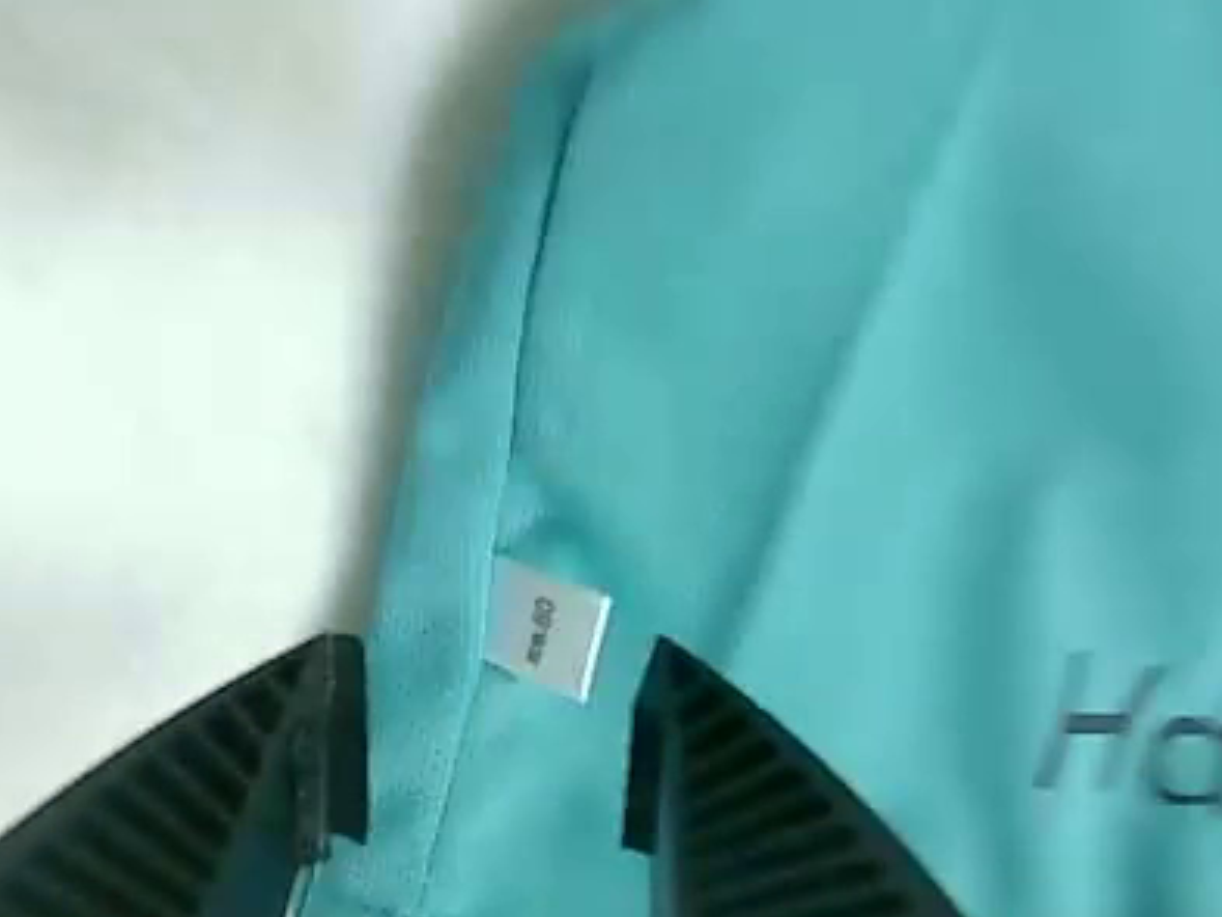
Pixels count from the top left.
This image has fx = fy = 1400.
Which side of the image would the teal shirt near [909, 458] move toward on its way to the small white tag near [548, 635], the left or the right?
(A) left
(B) right

(A)

The teal shirt near [909, 458] remains still. In the picture, must the small white tag near [548, 635] travel down or up to get to it?
(A) up
(B) down

(A)

